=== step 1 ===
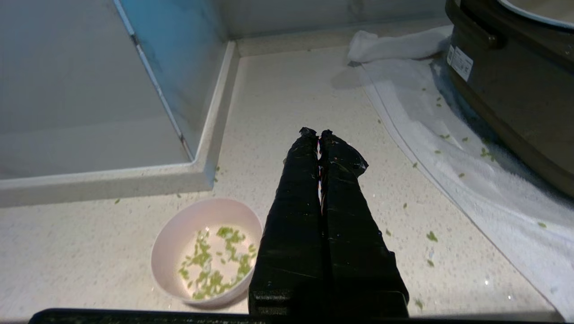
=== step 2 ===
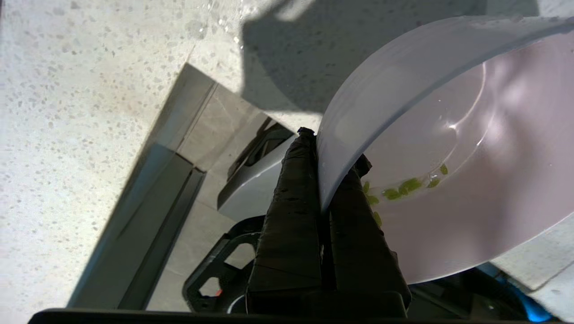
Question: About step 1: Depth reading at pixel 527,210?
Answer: approx. 13.1 inches

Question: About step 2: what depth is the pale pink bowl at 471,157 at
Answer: approx. 6.4 inches

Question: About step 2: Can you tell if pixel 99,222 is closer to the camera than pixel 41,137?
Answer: no

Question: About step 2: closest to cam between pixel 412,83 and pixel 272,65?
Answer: pixel 412,83

